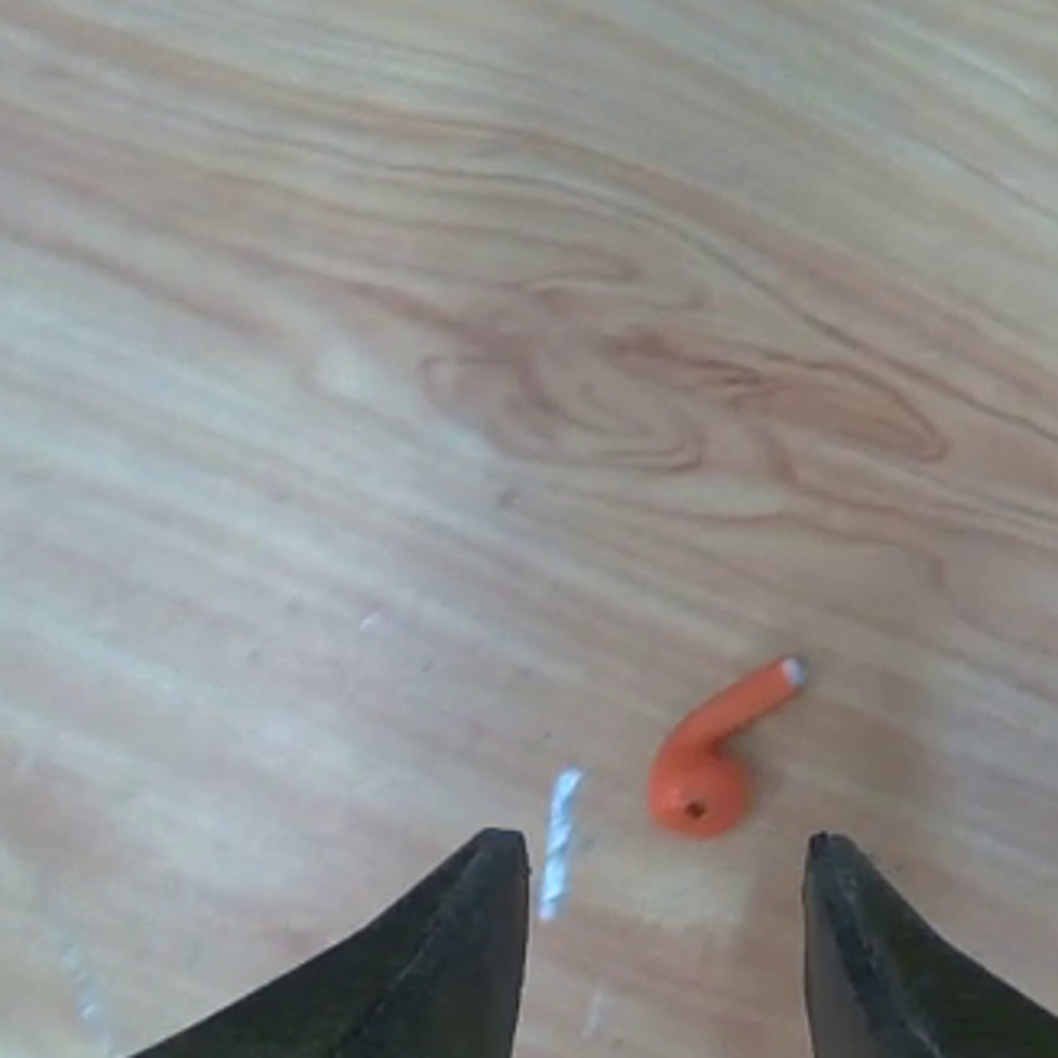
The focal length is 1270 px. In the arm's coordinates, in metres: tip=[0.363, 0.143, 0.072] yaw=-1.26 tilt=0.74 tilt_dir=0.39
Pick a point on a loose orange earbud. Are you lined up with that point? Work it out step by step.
Loose orange earbud: at (709, 757)
Where the gripper would land if it went straight down: (700, 782)
Error right in the image ≈ 0.001 m
Error up in the image ≈ 0.004 m
Image right, in the arm's axes = (cos(yaw), sin(yaw)) = (cos(-1.26), sin(-1.26)) = (0.306, -0.952)
Image up, in the arm's axes = (-sin(yaw), cos(yaw)) = (0.952, 0.306)
Move = error right × image right + error up × image up = 0.001 × (0.306, -0.952) + 0.004 × (0.952, 0.306) = (0.004, 0.000) m
New position = tip + move = (0.363, 0.143) + (0.004, 0.000) = (0.367, 0.143) m
Length of the move = √(0.004² + 0.000²) = 0.004 m
Lined up (within 0.02 m)? 0.004 < 0.02, so yes
